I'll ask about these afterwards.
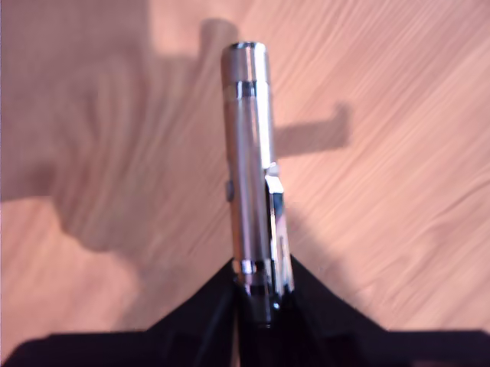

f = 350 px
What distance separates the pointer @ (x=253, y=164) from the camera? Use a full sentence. Relative to the camera, the pointer @ (x=253, y=164) sits at a depth of 10.2 cm.
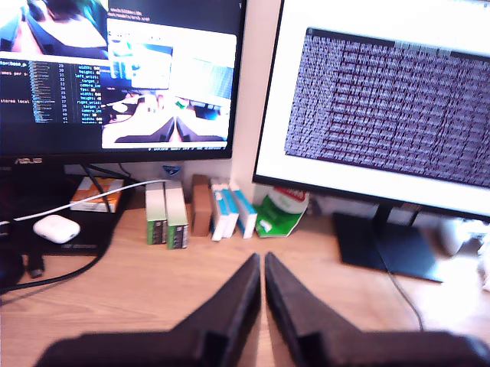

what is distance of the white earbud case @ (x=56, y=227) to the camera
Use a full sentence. The range from the camera to the white earbud case @ (x=56, y=227) is 54.3 cm.
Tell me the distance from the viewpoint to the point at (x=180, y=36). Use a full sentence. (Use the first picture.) The camera sees the point at (x=180, y=36) at a depth of 14.8 cm.
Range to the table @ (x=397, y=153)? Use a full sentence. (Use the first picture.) The table @ (x=397, y=153) has a depth from the camera of 18.0 cm.
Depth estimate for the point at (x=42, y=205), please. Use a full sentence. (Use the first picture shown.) The point at (x=42, y=205) appears at a camera distance of 15.5 cm.
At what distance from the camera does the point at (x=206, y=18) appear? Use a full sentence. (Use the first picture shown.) The range from the camera to the point at (x=206, y=18) is 14.8 cm.
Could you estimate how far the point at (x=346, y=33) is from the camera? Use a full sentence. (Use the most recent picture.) In camera coordinates, the point at (x=346, y=33) has a depth of 50.8 cm.
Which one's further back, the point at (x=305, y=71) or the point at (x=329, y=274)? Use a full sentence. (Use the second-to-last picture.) As for the point at (x=305, y=71) and the point at (x=329, y=274), the farther away is the point at (x=329, y=274).
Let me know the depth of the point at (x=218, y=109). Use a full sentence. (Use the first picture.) The photo places the point at (x=218, y=109) at a depth of 15.8 cm.
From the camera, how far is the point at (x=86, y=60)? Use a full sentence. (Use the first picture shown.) Along the camera's viewing axis, the point at (x=86, y=60) is 14.3 cm out.
